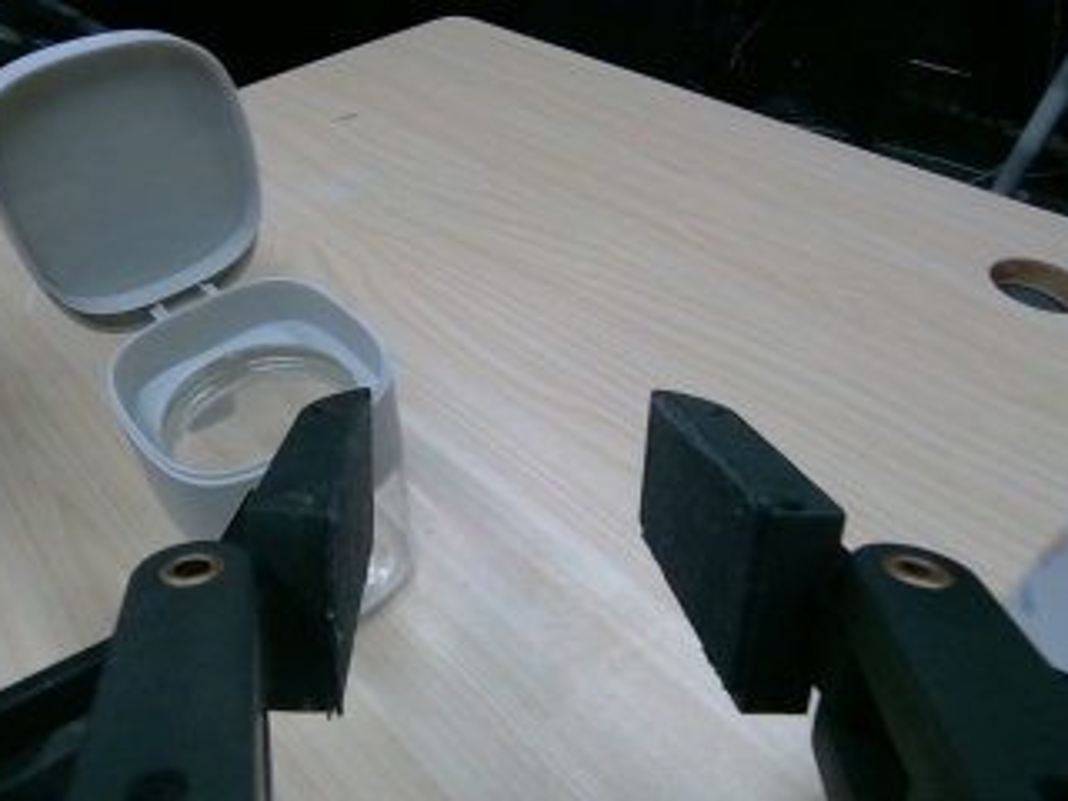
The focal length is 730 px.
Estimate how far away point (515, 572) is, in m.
0.277
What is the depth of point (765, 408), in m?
0.332
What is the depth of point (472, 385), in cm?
34.7
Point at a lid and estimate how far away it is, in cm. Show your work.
Location: (108, 128)
Opposite edges: (62, 45), (185, 290)
Size in pixels = √((185 − 62)² + (290 − 45)²) = 274 px
Real size ≈ 7.6 cm
Distance = focal length × real size ÷ size in pixels = 730 × 7.6 ÷ 274 = 20.2 cm
